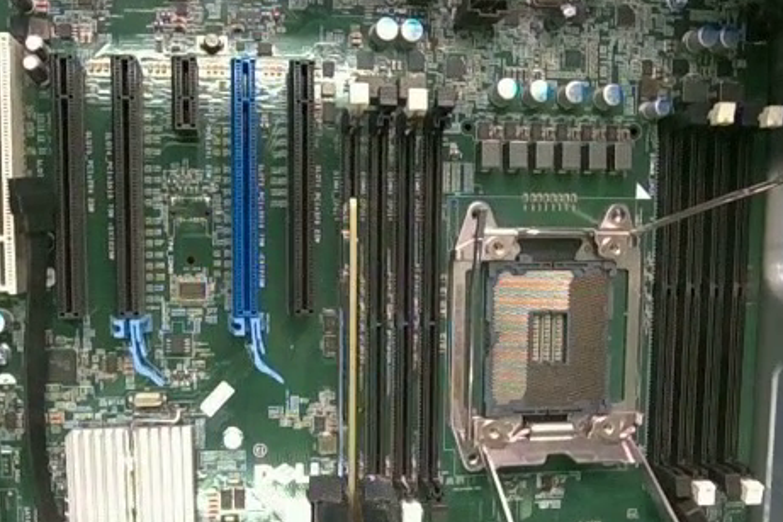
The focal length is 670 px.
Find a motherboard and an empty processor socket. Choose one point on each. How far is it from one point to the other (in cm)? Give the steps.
Motherboard: at (191, 325), depth ~ 24.3 cm
Empty processor socket: at (547, 335), depth ~ 25.7 cm
Offset in the image plane ~ 13.5 cm
Depth offset = 25.7 - 24.3 = 1.4 cm
Total distance = sqrt(offset in the image plane**2 + depth offset**2) = sqrt(13.5**2 + 1.4**2) = 13.6 cm
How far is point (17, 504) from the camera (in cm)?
24.1
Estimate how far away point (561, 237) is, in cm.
25.3
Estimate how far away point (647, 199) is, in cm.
25.9
